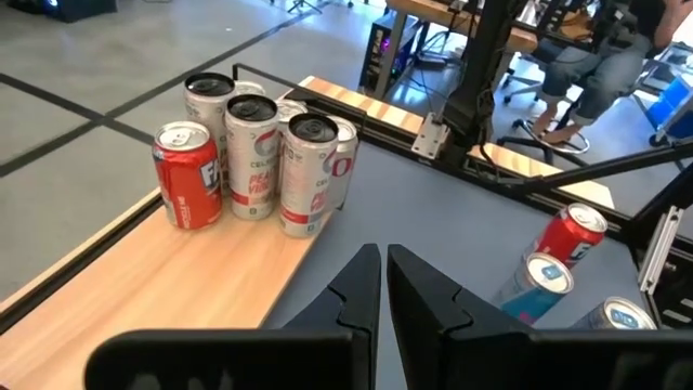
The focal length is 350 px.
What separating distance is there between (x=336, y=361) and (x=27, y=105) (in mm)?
2564

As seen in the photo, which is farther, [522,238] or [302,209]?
[522,238]

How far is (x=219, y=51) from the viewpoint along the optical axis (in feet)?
9.197

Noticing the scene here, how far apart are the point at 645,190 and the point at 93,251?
3.343 m

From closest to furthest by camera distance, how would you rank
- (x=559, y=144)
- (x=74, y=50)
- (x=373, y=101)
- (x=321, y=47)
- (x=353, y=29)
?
(x=373, y=101), (x=74, y=50), (x=559, y=144), (x=321, y=47), (x=353, y=29)

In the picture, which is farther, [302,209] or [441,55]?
[441,55]

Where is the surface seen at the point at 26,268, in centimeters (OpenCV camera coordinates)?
(-113.8, 24.5, 122.1)

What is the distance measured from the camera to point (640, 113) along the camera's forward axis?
373.6 cm

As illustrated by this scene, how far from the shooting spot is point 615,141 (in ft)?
10.132

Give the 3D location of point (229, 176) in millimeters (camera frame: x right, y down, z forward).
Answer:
(-151, -28, 439)

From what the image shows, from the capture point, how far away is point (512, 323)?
6.0 cm

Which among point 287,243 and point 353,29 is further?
point 353,29

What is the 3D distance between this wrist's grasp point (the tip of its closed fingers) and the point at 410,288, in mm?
34

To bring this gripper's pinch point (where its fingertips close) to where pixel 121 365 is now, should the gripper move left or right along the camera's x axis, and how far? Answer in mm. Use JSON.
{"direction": "left", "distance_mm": 34}

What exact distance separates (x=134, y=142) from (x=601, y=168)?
199.2cm

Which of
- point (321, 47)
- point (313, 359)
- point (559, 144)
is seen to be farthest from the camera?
point (321, 47)

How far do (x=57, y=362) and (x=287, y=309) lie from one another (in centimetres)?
22.2

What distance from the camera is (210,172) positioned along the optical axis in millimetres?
402

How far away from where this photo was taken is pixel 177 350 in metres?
0.035

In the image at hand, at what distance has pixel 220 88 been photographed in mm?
398

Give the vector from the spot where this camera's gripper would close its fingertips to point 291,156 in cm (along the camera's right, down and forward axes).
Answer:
(-7.4, -6.6, 27.9)

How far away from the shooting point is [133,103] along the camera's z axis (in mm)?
2071

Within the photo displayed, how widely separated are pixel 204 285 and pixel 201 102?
20.2 cm

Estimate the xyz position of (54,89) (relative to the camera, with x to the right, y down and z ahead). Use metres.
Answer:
(-1.709, -0.632, 2.008)

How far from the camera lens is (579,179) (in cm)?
66.5

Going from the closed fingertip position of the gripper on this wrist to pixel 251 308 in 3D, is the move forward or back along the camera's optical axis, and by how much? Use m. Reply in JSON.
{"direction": "forward", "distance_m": 0.272}

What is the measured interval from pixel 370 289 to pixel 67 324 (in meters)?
0.391
